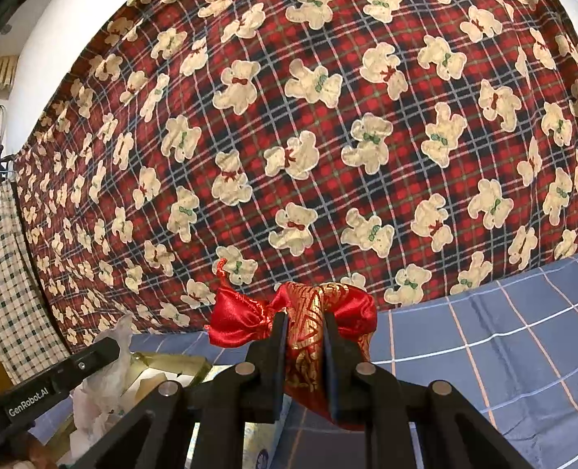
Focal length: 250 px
Q1. how far away is the spot at pixel x=436, y=205 from the camera in this shot
(Unit: centimeters) Digits only.
A1. 28.9

Q2. If I'm looking through this camera, how far away is the spot at pixel x=135, y=133? (Unit: centimeters) Digits only.
A2. 34.4

Q3. camera to the spot at pixel x=456, y=167 distance pls
(Unit: centimeters) Digits only.
A3. 26.5

Q4. Of the spot at pixel x=356, y=73 and the spot at pixel x=118, y=257, which lies nearer to the camera?
A4. spot at pixel x=356, y=73

Q5. What's the distance from my viewpoint to the spot at pixel x=276, y=450? (Unit: centimeters) Digits only.
A5. 17.0

Q6. need distance the spot at pixel x=201, y=364 to the spot at pixel x=118, y=257
(Unit: centimeters) Digits only.
A6. 31.2

Q7. How much distance separates the camera from the spot at pixel x=201, y=364? (Unit: centimeters) Digits only.
A7. 27.1

